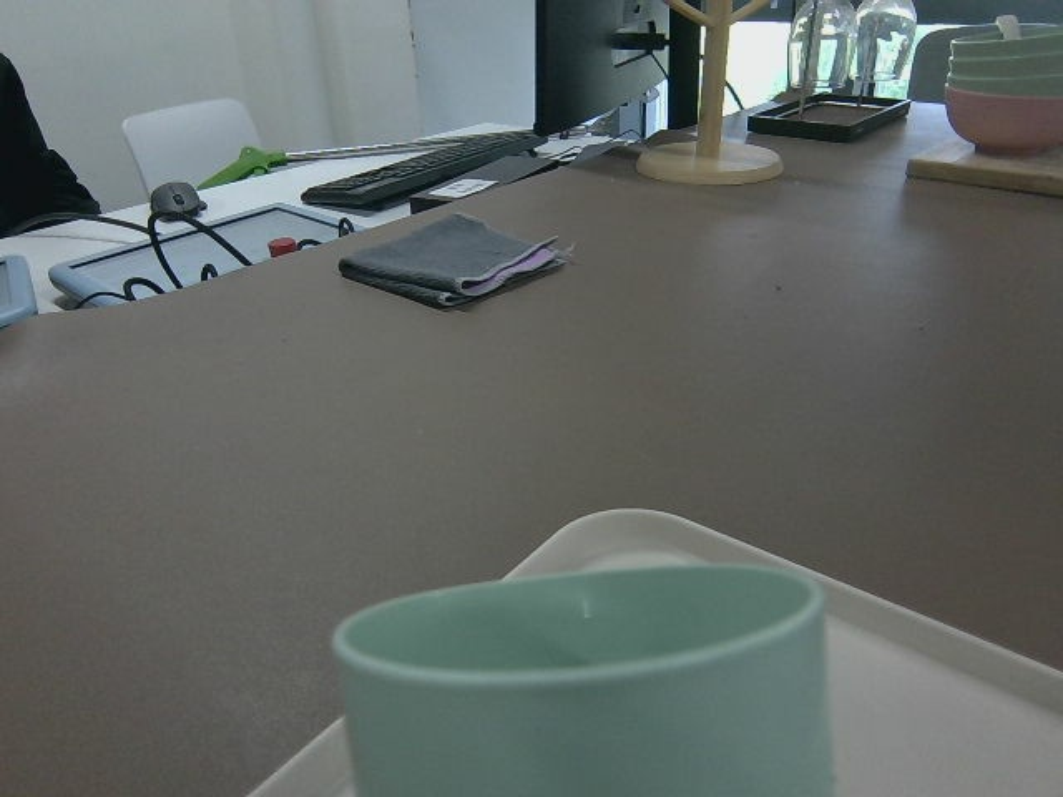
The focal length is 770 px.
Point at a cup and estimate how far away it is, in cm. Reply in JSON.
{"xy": [670, 681], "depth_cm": 15.5}
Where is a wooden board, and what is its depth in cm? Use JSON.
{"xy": [954, 161], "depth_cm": 72.0}
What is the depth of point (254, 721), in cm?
23.1
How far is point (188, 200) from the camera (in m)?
1.068
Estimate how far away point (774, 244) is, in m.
0.586
